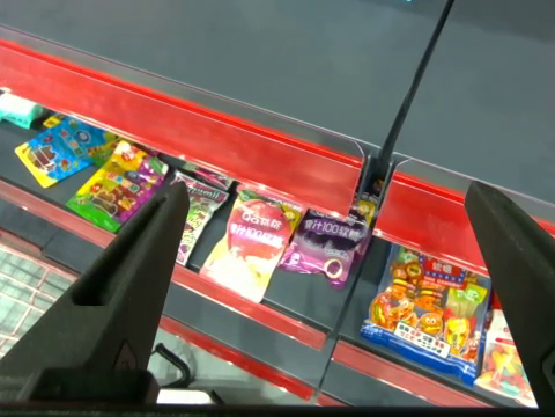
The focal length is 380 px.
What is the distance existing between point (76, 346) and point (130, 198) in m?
0.663

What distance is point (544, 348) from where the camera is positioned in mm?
80

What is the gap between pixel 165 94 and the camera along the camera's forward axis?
0.779ft

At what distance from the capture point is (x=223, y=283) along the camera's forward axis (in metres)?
0.599

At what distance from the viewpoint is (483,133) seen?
19.8 centimetres

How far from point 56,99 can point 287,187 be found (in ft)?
0.623

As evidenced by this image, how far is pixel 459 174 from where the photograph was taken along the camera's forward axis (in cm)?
18.3

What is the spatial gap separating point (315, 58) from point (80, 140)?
67.8 cm

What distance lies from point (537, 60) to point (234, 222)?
1.628 ft

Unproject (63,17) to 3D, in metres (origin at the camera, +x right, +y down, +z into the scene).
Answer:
(-0.163, -0.145, 0.290)

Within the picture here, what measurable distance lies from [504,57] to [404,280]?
1.264ft

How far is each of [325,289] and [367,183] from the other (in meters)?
0.405

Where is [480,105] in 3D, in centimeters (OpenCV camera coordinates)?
(11.6, -5.9, 21.0)

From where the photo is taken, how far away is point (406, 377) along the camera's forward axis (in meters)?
0.530

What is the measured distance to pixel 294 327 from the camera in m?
0.578

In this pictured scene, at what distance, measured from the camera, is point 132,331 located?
81 millimetres

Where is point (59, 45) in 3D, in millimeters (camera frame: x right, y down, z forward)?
(-153, -114, 268)

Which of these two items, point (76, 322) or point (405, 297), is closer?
point (76, 322)

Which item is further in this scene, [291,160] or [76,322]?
[291,160]

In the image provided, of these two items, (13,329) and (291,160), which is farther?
(13,329)

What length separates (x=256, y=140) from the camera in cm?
21.9

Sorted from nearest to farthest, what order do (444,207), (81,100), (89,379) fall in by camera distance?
(89,379), (444,207), (81,100)

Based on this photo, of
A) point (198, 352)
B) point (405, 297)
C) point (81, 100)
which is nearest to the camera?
point (81, 100)
